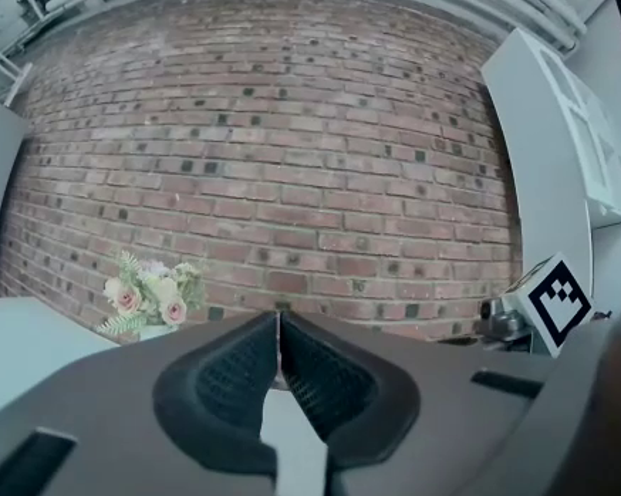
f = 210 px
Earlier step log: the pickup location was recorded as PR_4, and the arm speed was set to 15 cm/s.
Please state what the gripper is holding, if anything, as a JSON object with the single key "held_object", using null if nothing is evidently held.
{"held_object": null}
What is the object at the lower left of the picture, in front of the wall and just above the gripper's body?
It is a bunch of pale pink and white flowers with green foliage.
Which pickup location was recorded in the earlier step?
The pickup location recorded in the earlier step was PR_4.
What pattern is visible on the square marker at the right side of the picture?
A black-and-white, blocky pixel pattern
I want to know how far the brick wall @ (x=279, y=161) is from the camera.
I'd say 0.597 m.
